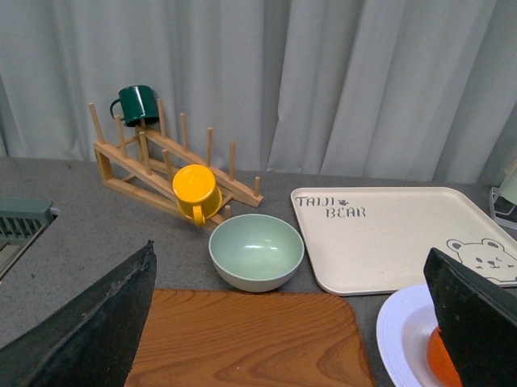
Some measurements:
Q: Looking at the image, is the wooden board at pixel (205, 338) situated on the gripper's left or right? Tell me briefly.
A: Left, I think.
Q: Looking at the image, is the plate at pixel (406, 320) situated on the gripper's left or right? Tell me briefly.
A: Right, I think.
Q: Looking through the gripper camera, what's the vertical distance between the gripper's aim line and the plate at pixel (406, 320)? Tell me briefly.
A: 270 millimeters down relative to the gripper axis.
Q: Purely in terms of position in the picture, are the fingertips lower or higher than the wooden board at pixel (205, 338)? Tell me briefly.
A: The fingertips are higher in the picture.
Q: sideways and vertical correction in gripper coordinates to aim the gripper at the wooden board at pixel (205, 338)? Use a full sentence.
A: It's 73 millimeters left and 270 millimeters down in the gripper's frame.
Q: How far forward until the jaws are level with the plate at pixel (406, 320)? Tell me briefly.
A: Close to 195 millimeters.
